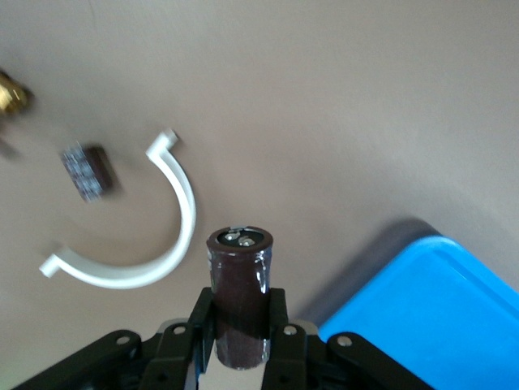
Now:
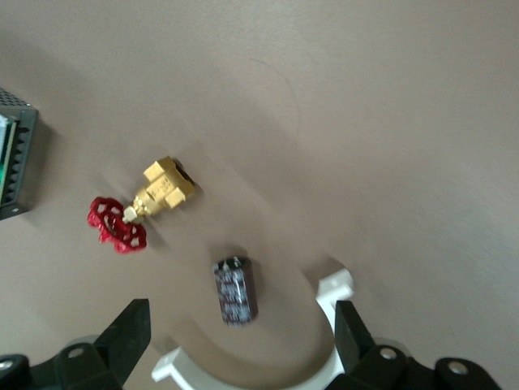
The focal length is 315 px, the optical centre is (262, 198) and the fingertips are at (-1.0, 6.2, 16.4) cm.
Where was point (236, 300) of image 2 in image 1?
[83, 174]
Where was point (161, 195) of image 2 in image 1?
out of view
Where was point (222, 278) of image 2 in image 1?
[67, 160]
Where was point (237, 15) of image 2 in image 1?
out of view
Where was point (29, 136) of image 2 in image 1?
out of view
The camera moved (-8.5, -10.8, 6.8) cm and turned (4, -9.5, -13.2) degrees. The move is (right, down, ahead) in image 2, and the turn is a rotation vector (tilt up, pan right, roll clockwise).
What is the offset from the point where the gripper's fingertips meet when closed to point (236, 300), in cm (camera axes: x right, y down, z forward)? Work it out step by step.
Match in image 1: (83, 174)
Lens distortion: small
With the camera's turn undone = (83, 174) rotated by (-4, 9.5, 13.2) degrees = (154, 165)
Disparity in y = 165 - 300 = -135 px
Pixels from centre = 165 - 198 = -33 px
Depth = (focal length · move down - pixels from centre · move ahead) / disparity = (315 · (-10.8) - (-33) · 6.8) / (-135) = (-3402 - (-224.4)) / (-135) = -3177.6 / (-135) = 23.5 cm
Right of the camera = (x - centre x) · depth / focal length = (236 - 262) · 23.5 / 315 = -1.9 cm
Down from the camera = (y - centre y) · depth / focal length = (300 - 198) · 23.5 / 315 = 7.6 cm
Offset = (right, down, depth) - fingertips = (-1.9, 7.6, 23.5) - (-1.0, 6.2, 16.4) = (-0.9, 1.4, 7.1) cm
If I closed now, would that point be between the fingertips? no
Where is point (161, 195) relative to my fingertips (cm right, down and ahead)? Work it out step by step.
Match in image 1: out of view, so can't triangulate
Depth by eye ≈ 22.9 cm
Right of the camera = (x - centre x) · depth / focal length = (161 - 262) · 22.9 / 315 = -7.3 cm
Down from the camera = (y - centre y) · depth / focal length = (195 - 198) · 22.9 / 315 = -0.2 cm
Offset = (right, down, depth) - fingertips = (-7.3, -0.2, 22.9) - (-1.0, 6.2, 16.4) = (-6.3, -6.4, 6.5) cm
If I closed now, would that point be between the fingertips? no
